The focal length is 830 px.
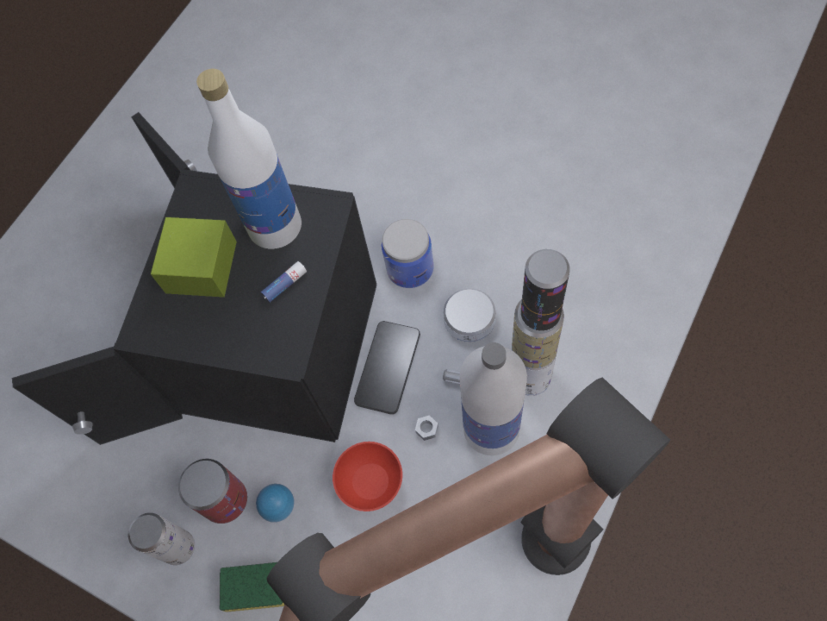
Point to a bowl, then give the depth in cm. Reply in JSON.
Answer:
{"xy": [367, 476], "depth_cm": 127.4}

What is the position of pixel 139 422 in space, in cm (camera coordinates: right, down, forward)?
(-42.9, 17.5, 129.8)

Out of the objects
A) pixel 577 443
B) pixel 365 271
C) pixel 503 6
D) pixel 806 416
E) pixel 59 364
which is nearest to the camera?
pixel 577 443

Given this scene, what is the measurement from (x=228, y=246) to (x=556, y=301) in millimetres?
443

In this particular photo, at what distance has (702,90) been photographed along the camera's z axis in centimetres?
153.6

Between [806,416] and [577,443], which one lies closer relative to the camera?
[577,443]

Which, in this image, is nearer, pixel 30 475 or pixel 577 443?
pixel 577 443

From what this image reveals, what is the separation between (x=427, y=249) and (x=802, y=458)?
1.194 m

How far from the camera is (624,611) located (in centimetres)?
186.2

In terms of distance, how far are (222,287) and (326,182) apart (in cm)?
46.7

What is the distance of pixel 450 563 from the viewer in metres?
1.214

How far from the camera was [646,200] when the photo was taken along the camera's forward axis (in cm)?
144.6

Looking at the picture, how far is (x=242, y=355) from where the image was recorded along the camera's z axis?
1.075m

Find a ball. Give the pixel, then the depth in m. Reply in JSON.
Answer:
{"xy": [275, 503], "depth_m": 1.215}

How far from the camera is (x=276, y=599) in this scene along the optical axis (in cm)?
118.2

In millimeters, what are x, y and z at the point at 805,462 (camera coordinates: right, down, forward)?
(931, 362, 1970)

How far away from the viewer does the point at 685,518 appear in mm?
1936

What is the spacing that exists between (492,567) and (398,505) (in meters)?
0.166

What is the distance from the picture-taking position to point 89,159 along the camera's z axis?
157.6 cm
